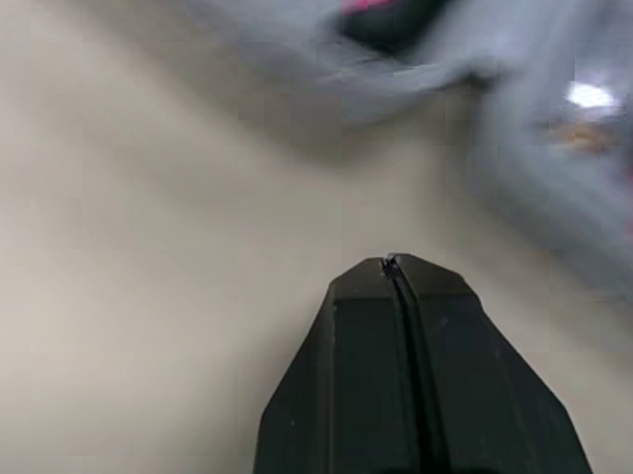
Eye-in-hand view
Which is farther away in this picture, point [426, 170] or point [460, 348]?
point [426, 170]
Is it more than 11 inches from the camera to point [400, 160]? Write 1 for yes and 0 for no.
0
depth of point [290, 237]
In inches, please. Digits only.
4
